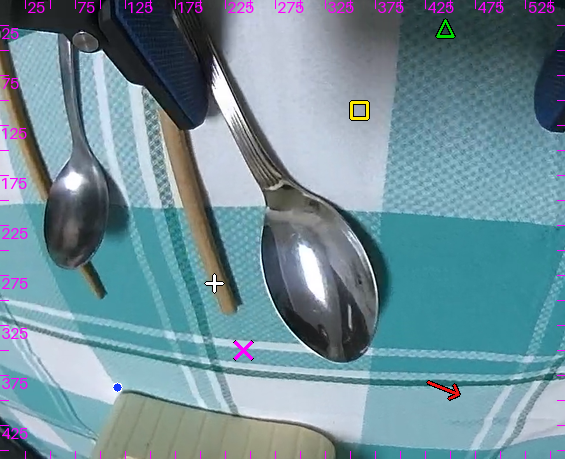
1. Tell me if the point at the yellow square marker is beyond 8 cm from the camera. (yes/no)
Yes.
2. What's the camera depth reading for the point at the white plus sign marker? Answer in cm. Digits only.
15.7
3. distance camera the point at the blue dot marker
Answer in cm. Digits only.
24.5
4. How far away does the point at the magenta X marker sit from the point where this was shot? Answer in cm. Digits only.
18.6
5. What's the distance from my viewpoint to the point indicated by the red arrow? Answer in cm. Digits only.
17.7
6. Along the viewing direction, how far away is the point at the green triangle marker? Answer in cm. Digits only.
9.3
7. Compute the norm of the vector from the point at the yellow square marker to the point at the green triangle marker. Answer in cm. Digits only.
3.6
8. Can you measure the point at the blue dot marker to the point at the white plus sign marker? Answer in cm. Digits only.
15.5
